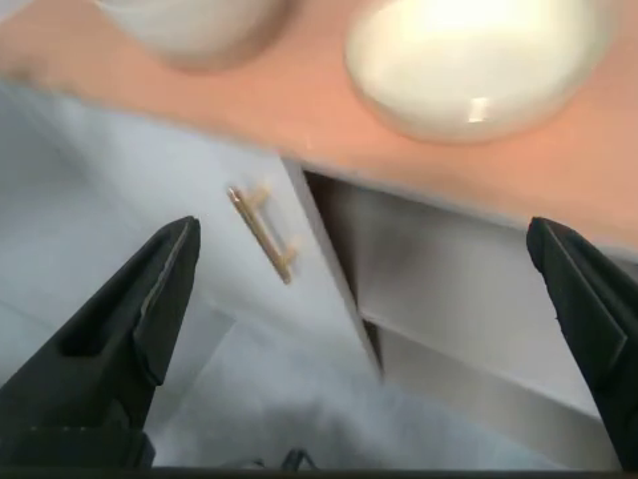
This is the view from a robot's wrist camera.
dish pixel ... (476, 60)
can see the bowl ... Yes.
